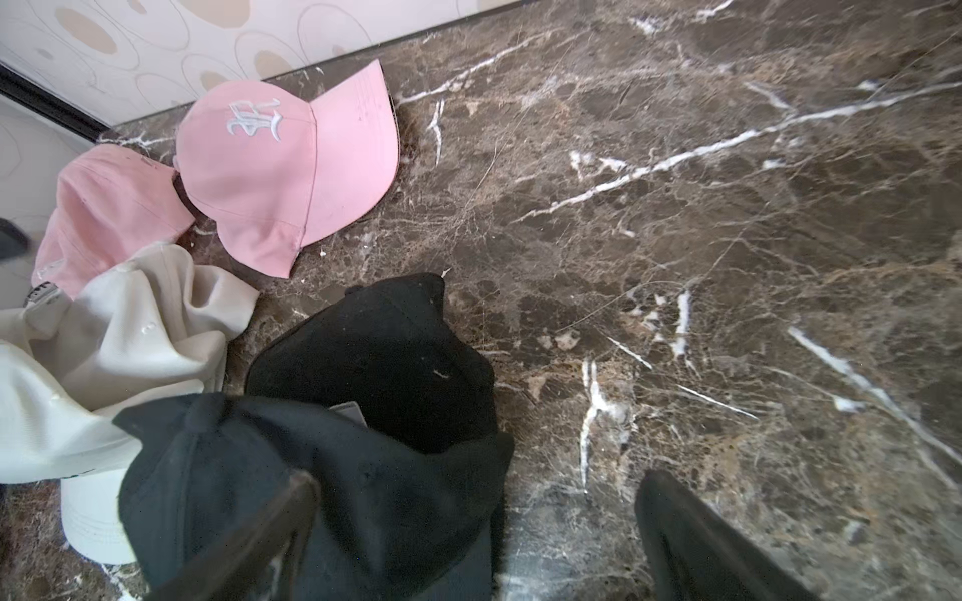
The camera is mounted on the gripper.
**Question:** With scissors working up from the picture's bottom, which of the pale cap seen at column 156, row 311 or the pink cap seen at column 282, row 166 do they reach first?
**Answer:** the pale cap

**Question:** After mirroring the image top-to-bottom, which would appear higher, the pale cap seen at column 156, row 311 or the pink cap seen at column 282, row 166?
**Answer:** the pale cap

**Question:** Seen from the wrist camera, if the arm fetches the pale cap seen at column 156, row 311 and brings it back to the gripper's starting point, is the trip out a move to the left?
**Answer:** yes

